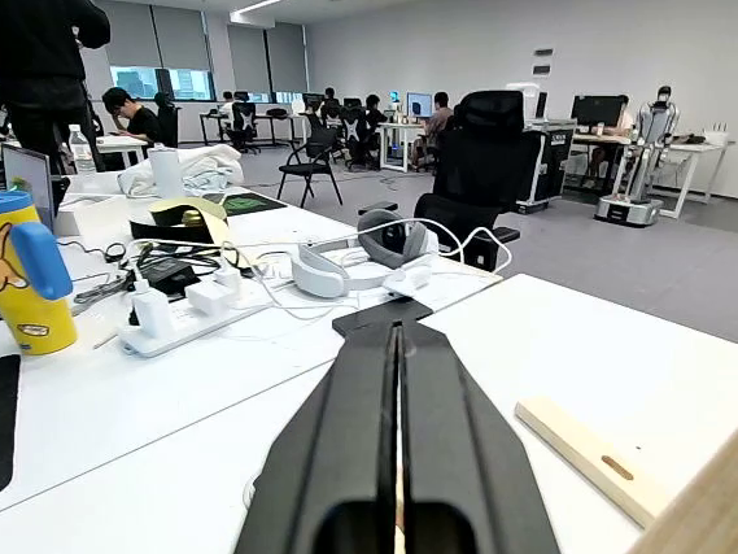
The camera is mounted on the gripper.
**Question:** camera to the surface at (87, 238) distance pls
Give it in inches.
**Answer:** 32.2 inches

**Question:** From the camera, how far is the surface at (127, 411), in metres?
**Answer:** 0.397 metres

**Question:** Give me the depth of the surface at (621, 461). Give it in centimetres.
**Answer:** 33.2 centimetres

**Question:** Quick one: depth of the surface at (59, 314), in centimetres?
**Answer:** 49.0 centimetres

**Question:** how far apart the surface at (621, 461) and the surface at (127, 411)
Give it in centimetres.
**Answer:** 47.3 centimetres

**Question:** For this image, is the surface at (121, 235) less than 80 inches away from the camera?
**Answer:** yes

